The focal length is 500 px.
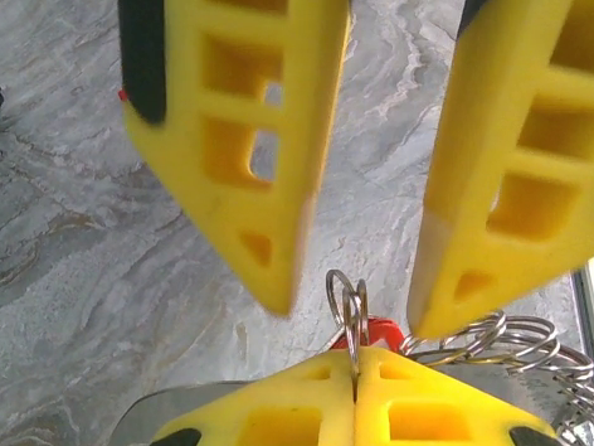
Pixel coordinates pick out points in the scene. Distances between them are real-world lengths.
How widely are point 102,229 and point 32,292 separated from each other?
6.0 cm

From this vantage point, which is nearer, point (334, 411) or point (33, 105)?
point (334, 411)

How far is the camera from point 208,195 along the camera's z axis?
7.0 centimetres

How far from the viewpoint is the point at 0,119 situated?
484 millimetres

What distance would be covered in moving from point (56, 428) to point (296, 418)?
26.2 cm

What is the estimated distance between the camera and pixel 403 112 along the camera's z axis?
1.363ft

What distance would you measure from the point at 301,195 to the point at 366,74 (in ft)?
1.370

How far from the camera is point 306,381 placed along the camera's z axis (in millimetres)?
79

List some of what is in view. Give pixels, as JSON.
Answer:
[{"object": "keyring", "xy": [350, 311]}]

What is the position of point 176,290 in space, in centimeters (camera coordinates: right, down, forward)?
(-7.7, 4.3, 33.3)

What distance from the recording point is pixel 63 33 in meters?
0.579

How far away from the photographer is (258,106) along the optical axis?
6.4 cm

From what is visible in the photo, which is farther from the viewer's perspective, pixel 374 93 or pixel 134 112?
pixel 374 93

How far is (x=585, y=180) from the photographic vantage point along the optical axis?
2.35 inches

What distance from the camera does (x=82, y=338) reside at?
0.320 metres

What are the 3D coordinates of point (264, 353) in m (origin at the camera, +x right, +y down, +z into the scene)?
(-0.018, 0.075, 0.296)

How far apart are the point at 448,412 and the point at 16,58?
0.618m

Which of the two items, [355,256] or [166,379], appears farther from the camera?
[355,256]
